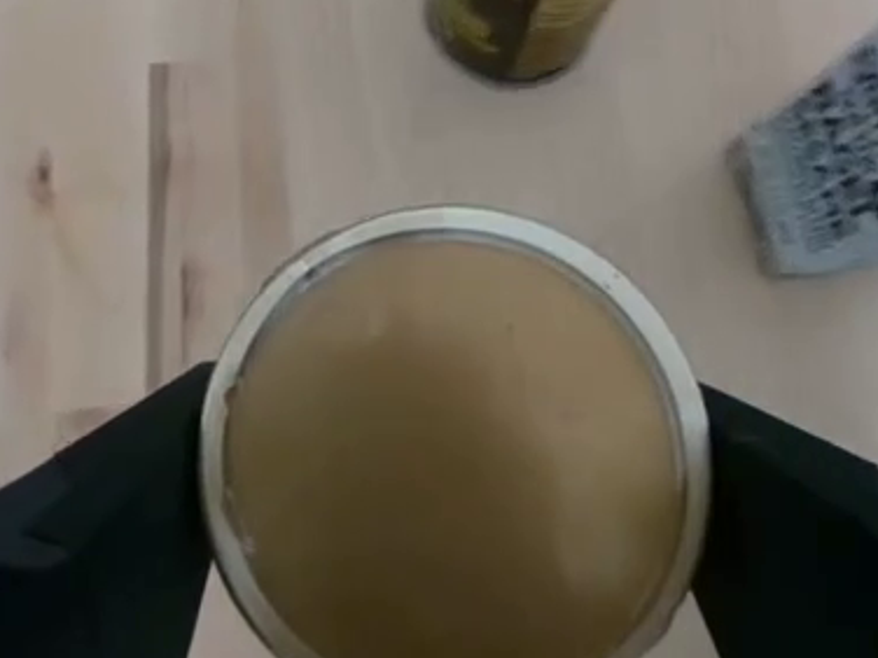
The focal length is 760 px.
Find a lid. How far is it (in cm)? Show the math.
Pixel: (454, 416)
Opposite edges: (204, 445), (706, 445)
Span in the image = 706 - 204 = 502 px
Physical span: about 5.7 cm
Distance from the camera = focal length * physical span / span in the image = 760 * 5.7 / 502 = 8.6 cm
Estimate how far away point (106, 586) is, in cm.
6.4
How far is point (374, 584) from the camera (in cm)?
8.0
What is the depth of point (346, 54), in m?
0.216
